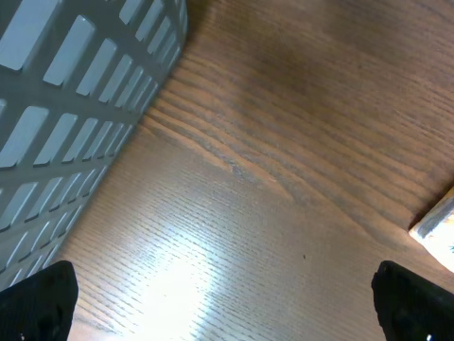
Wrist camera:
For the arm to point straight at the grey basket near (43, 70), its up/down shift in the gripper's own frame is 0.06 m up.
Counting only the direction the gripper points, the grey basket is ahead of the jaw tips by 0.05 m.
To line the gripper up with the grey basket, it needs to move 0.07 m left.
